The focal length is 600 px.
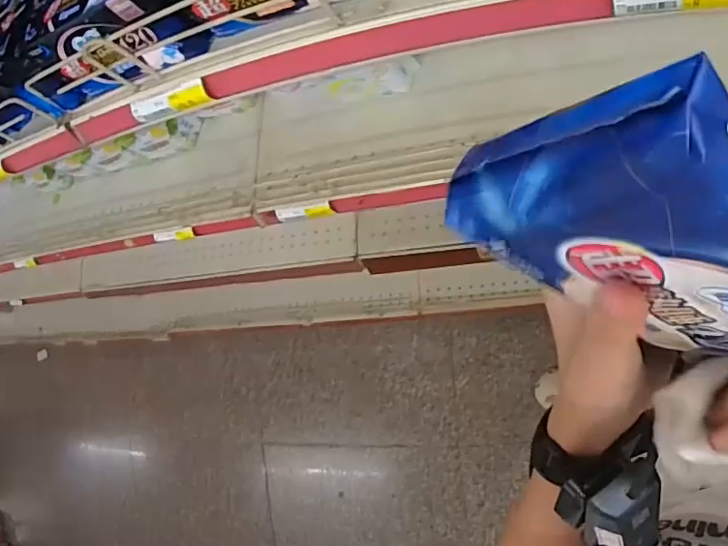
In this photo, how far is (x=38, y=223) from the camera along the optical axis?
3.029 ft

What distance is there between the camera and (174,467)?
1.725 m

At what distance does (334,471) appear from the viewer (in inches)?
60.95

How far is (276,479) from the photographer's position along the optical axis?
158.4 cm

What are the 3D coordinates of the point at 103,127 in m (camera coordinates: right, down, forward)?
(-0.238, -0.118, 0.477)

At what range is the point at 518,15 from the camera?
330mm

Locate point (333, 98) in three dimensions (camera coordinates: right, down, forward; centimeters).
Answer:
(-4.5, -21.5, 72.7)

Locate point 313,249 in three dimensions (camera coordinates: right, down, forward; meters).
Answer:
(-0.093, -0.041, 1.079)

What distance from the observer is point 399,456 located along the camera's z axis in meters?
1.505

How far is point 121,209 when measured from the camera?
86.5 cm

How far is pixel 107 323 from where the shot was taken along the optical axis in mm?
1721

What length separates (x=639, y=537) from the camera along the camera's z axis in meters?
0.230
